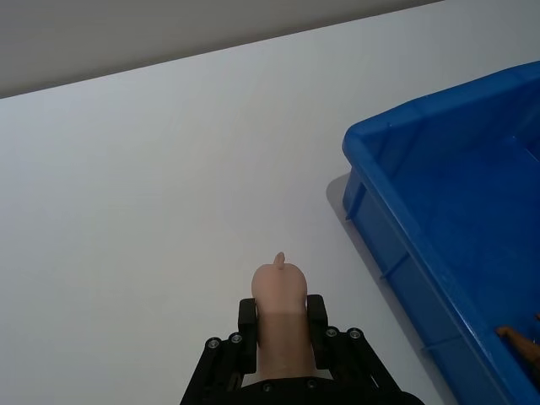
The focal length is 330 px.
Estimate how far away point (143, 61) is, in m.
0.301
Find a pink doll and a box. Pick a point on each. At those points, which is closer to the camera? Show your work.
Pink doll: at (279, 312), depth ≈ 16.4 cm
Box: at (439, 151), depth ≈ 22.7 cm
Compare the depths: 16.4 < 22.7
Answer: pink doll
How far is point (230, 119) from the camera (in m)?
0.267
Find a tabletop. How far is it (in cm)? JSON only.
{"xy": [169, 169], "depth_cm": 24.3}
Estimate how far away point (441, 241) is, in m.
0.215
